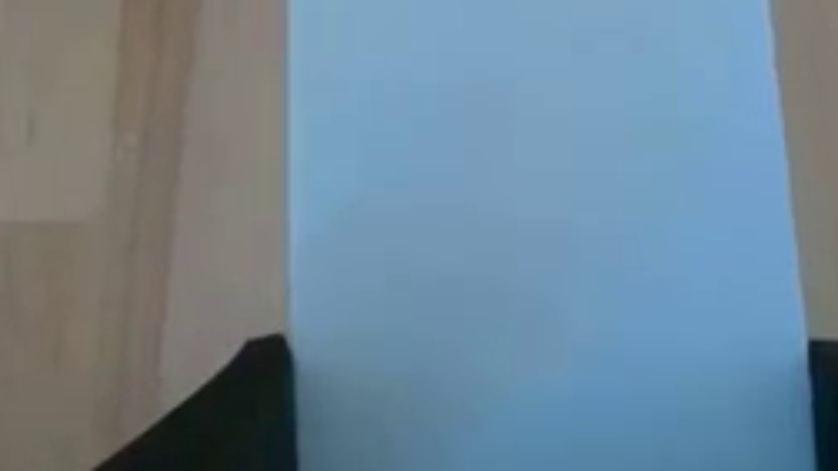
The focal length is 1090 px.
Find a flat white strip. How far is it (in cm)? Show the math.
Position in the image: (532, 195)
Endpoints: (290, 326), (804, 313)
Apparent size = √((804 − 290)² + (326 − 313)²) = 514 px
Physical size ≈ 4.7 cm
Depth = focal length × physical size / apparent size = 1090 × 4.7 / 514 = 10.0 cm
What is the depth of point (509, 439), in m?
0.096
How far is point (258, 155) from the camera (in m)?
0.116
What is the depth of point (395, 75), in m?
0.103
